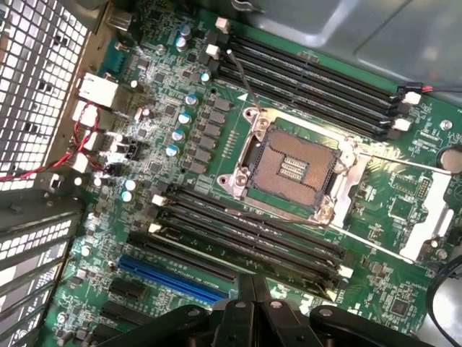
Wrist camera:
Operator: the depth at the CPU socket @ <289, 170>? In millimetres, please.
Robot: 223 mm.
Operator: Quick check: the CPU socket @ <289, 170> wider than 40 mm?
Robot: Yep.
